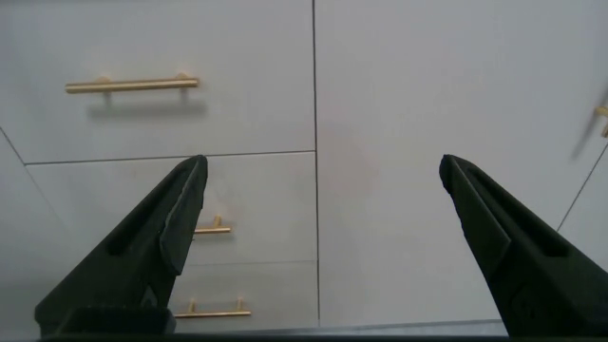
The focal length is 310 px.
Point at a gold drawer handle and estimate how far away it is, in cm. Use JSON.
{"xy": [102, 85], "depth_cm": 32.7}
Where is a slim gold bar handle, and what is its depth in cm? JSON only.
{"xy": [218, 228], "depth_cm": 46.8}
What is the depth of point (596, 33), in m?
0.343
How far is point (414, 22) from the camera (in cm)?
32.8
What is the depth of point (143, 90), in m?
0.362
